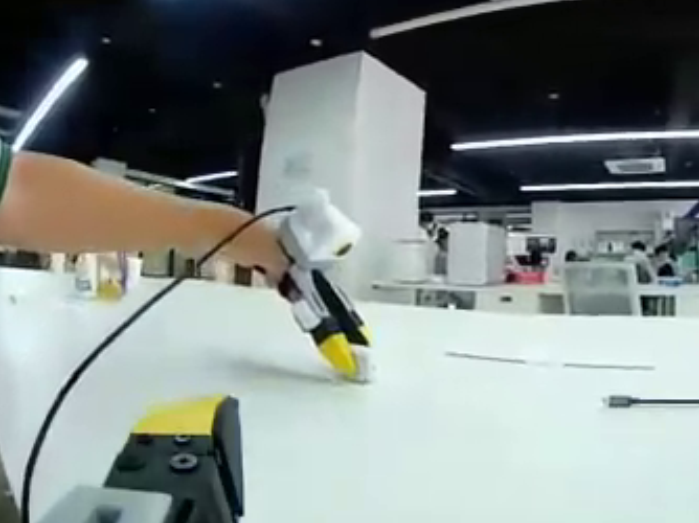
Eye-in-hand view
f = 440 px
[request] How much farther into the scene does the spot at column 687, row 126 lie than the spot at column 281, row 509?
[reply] Looks like 3.55m.
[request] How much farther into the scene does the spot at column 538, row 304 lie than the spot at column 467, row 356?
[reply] Looks like 1.84m.
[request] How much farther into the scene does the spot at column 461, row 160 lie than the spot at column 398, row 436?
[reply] Looks like 4.86m.
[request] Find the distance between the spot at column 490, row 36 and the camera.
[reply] Depth: 3.15m.
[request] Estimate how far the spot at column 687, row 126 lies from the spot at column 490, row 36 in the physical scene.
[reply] I'd say 2.78m.
